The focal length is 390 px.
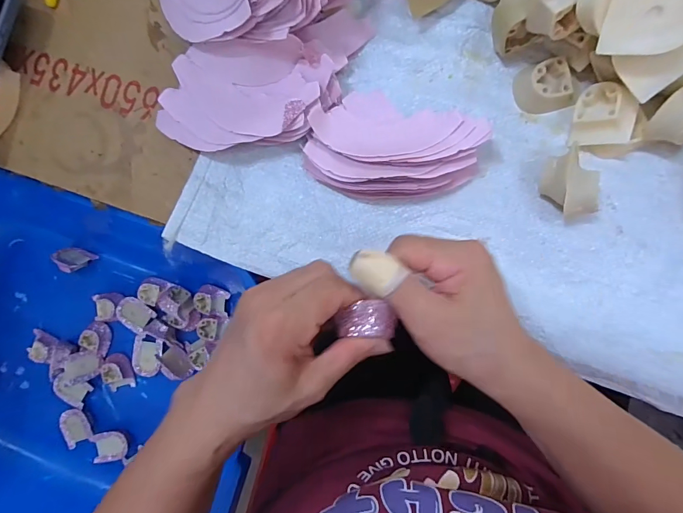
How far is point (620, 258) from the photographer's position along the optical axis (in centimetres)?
32.6

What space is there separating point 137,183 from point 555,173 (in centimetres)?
35.2

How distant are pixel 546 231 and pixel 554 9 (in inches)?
6.32

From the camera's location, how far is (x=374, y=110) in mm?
316

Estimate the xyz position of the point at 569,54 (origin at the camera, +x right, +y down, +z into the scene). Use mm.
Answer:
(178, -159, 311)

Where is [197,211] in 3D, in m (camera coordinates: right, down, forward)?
(-0.129, -0.040, 0.340)

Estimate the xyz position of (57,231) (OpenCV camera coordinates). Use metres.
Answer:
(-0.445, -0.040, 0.587)

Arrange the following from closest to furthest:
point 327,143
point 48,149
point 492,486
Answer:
point 492,486
point 327,143
point 48,149

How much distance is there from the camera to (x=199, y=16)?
29.2 cm

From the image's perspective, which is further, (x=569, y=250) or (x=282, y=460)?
(x=282, y=460)

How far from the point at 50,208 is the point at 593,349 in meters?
0.703

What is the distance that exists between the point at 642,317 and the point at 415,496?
243 mm

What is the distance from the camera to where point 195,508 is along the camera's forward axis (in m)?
0.234

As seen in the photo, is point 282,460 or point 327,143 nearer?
point 327,143

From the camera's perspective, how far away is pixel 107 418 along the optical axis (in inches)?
23.23

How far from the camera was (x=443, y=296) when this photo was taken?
0.223 meters

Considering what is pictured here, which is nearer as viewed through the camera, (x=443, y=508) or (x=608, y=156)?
(x=443, y=508)

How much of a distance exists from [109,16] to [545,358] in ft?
1.496

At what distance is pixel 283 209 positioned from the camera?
1.126ft

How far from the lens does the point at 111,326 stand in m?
0.585

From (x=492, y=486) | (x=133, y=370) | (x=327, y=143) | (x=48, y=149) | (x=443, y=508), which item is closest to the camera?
(x=443, y=508)

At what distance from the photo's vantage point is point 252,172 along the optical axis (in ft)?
1.131

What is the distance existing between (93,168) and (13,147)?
82mm
